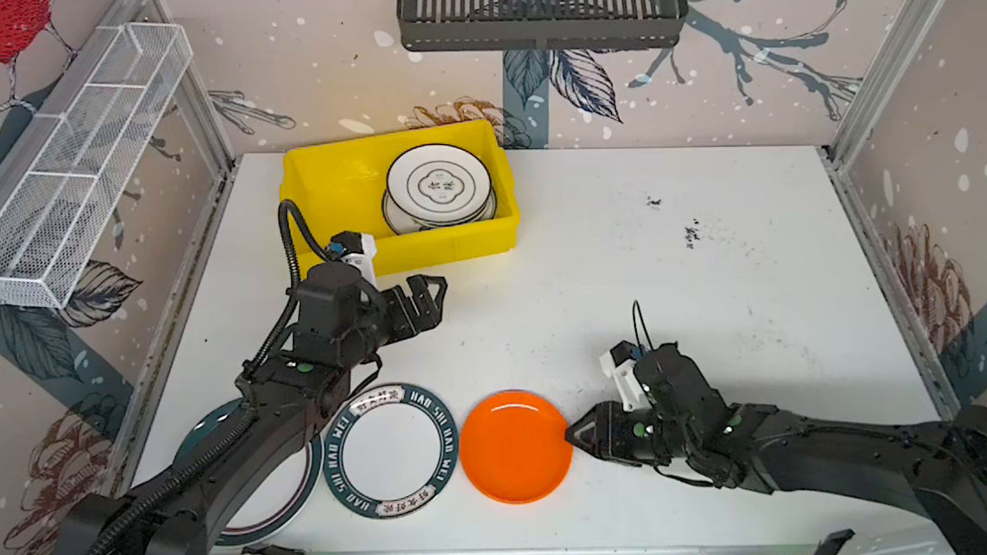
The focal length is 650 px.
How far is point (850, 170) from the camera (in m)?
1.284
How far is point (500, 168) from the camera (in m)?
1.117
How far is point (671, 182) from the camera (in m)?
1.214
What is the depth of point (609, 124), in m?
1.256
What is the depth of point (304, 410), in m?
0.596
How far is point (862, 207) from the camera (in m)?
1.227
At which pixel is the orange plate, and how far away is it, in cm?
(510, 452), 86.7 cm
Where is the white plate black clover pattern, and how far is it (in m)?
(434, 182), 1.129 m
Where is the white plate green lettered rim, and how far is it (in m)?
(394, 438), 0.890 m
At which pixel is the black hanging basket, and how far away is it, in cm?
(540, 3), 108.7 cm
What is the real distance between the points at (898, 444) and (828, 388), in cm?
48.3
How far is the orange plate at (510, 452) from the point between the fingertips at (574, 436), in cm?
8.7
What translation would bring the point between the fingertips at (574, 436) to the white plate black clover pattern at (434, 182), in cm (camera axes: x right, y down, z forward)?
-21.3, -35.1, 26.9
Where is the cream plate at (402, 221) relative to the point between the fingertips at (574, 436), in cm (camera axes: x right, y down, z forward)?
-26.5, -28.3, 24.6
